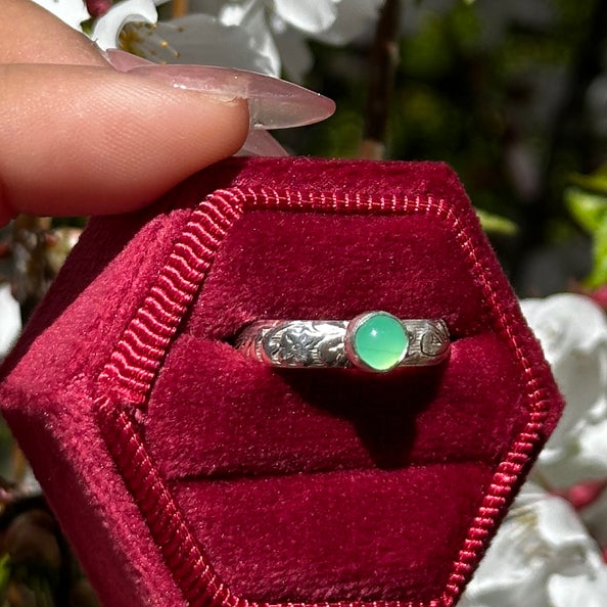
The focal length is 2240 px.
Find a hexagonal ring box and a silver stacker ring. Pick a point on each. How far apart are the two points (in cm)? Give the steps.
Hexagonal ring box: pixel (266, 440), depth ≈ 21.4 cm
Silver stacker ring: pixel (345, 341), depth ≈ 20.7 cm
Offset across the image ≈ 1.2 cm
Depth offset = 21.4 − 20.7 = 0.7 cm
Distance = √(offset across the image² + depth offset²) = √(1.2² + 0.7²) = 1.4 cm
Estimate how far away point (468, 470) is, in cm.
22.4
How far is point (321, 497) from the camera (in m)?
0.216
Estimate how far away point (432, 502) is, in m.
0.220
